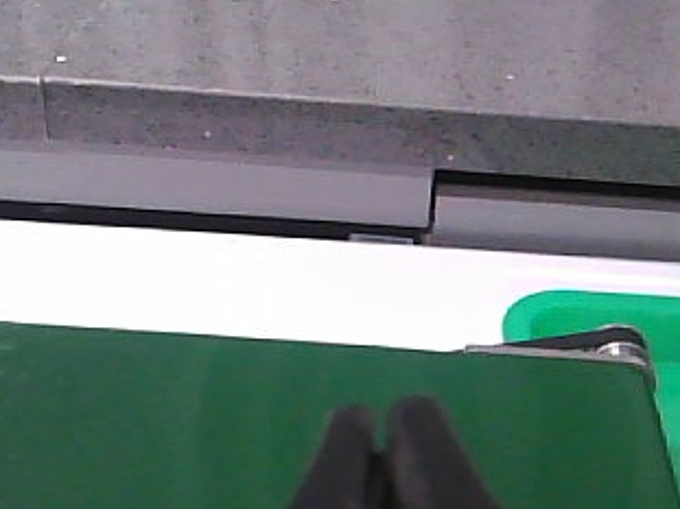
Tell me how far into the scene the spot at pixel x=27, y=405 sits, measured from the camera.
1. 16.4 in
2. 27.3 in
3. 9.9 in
1. 16.4 in
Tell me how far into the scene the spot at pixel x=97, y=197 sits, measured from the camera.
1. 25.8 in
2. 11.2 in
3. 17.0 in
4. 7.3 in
1. 25.8 in
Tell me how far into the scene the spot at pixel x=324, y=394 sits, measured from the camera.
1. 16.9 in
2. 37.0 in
1. 16.9 in
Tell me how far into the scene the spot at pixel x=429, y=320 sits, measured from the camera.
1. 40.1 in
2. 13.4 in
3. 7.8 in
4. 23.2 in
4. 23.2 in
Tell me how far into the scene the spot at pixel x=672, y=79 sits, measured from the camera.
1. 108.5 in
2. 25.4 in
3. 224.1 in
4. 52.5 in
2. 25.4 in
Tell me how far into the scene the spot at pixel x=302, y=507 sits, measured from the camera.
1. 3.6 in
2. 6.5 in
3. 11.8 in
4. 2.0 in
1. 3.6 in
